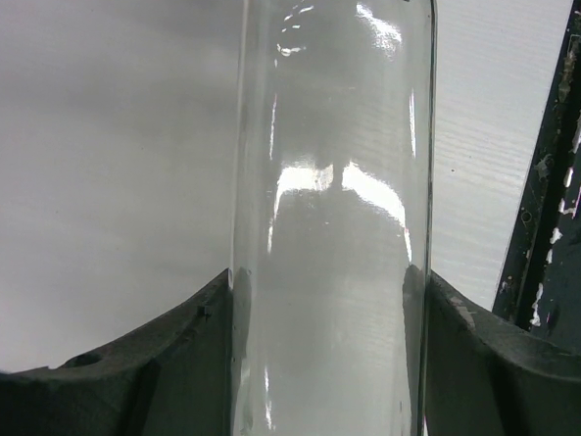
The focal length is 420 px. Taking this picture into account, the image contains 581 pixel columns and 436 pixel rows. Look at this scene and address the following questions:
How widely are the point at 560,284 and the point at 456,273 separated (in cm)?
6.1

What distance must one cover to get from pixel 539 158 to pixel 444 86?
69 millimetres

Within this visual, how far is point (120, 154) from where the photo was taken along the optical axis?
24.2cm

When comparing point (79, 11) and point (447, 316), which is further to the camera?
point (79, 11)

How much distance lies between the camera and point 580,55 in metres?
0.222

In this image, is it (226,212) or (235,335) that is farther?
(226,212)

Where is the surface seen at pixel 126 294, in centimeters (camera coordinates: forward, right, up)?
(24.5, -9.0, -4.3)

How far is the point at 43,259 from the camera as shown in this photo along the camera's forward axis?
0.247 metres

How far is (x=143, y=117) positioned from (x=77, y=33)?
57 millimetres

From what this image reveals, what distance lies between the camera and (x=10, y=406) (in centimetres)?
4.4

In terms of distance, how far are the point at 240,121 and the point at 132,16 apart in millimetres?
82

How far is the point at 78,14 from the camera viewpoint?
241 millimetres

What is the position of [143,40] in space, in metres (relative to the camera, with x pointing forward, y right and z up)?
(0.239, -0.079, 0.097)

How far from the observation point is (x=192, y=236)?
24.1cm

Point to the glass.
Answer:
(332, 230)

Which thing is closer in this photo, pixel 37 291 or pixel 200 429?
pixel 200 429

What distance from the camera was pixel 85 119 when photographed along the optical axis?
0.797 feet

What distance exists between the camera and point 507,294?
0.232 metres
